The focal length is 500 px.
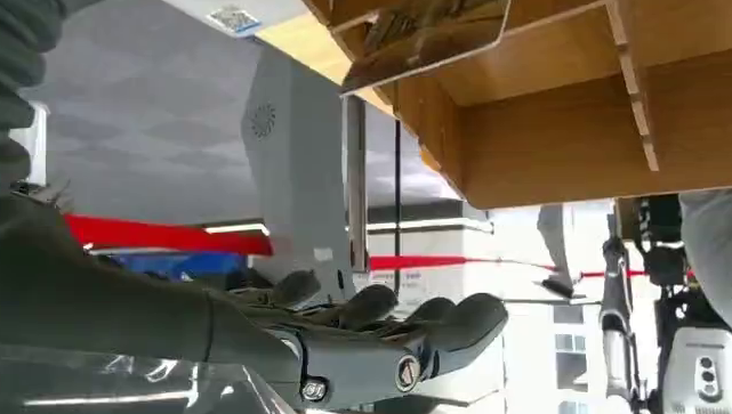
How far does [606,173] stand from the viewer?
236 mm

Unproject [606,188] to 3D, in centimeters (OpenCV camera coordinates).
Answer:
(11.4, -0.9, 23.5)

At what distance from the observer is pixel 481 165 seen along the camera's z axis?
27.2 cm

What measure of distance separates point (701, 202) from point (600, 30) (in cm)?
66.4

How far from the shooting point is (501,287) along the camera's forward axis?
621.3 centimetres

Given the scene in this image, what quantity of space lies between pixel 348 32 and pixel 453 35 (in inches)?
2.82

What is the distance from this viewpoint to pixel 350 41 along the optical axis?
0.197 m

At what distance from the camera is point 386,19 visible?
0.171 meters

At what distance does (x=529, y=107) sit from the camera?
0.262 m

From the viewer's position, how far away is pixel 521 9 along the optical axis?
0.166 meters

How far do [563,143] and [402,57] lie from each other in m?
0.139

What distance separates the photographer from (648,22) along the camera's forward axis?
208 mm

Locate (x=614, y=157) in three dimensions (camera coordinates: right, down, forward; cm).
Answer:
(11.8, -2.3, 23.4)

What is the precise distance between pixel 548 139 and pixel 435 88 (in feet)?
0.210

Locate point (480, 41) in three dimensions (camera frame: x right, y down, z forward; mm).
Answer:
(29, -42, 126)

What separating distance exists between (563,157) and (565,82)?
0.039m

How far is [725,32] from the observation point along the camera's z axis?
0.208m
